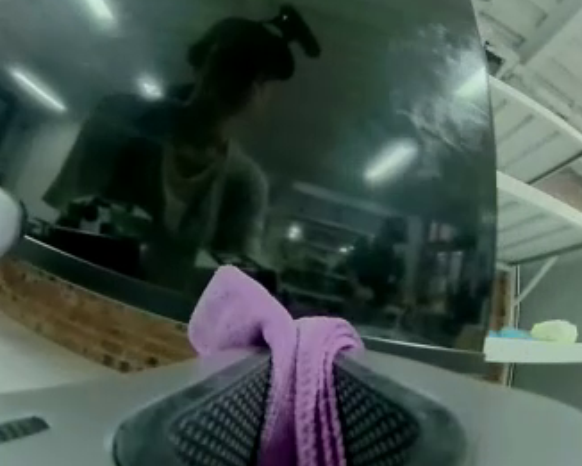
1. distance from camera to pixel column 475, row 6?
Approx. 0.973m.
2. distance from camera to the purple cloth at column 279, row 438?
Approx. 0.083m.
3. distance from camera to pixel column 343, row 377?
Approx. 0.092m.
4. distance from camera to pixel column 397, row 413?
Approx. 0.063m.
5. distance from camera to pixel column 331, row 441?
Approx. 0.081m.
